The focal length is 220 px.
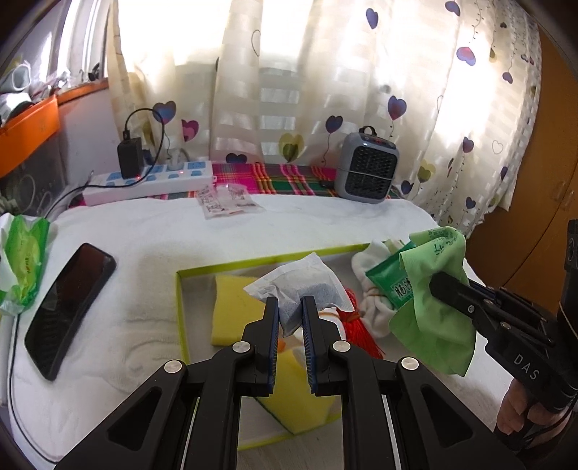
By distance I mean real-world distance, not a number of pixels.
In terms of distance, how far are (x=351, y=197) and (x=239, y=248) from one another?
0.253 m

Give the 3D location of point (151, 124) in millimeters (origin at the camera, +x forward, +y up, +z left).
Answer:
(301, 217, 246)

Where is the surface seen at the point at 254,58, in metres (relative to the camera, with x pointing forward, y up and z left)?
(0.278, 0.320, 0.057)

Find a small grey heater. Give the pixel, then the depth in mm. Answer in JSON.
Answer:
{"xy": [367, 168], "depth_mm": 375}

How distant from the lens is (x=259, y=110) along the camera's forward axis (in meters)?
0.375

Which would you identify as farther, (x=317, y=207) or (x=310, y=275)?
(x=317, y=207)

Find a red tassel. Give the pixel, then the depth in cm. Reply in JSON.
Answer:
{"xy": [359, 327], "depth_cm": 18.3}

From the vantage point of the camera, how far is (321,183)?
450 mm

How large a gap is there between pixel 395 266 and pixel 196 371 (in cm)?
20.6

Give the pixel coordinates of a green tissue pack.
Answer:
(25, 268)

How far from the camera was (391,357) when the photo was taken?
7.32 inches

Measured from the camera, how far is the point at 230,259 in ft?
0.796

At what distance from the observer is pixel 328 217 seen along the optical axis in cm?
35.0

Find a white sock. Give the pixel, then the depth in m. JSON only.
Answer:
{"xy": [374, 311], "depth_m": 0.199}

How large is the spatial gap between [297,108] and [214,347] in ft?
1.437

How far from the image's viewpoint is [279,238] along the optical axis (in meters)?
0.284

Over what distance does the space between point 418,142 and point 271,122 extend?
371 millimetres

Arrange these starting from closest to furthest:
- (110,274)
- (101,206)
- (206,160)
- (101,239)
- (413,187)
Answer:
(110,274) < (101,239) < (101,206) < (206,160) < (413,187)

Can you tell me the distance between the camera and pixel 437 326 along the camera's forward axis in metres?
0.128

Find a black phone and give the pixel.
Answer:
[69,307]

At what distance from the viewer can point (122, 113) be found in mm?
267

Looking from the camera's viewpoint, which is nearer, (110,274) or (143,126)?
(110,274)

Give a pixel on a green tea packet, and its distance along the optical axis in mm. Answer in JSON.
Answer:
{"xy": [388, 284], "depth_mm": 202}
